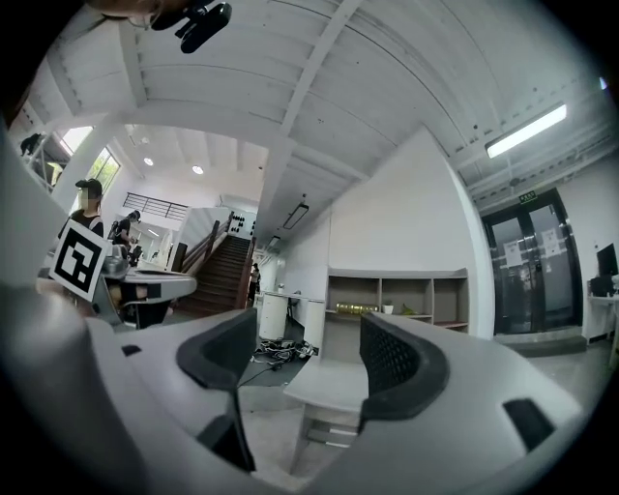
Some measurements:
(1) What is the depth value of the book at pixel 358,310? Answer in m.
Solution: 0.700m
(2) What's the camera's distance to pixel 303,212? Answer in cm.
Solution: 257.8cm
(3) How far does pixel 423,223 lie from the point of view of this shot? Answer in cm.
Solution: 102.5cm
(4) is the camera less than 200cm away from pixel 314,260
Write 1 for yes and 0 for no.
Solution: 0
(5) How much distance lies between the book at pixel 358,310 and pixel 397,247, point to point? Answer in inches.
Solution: 32.8in
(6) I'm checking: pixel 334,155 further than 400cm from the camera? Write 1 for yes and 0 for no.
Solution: 0
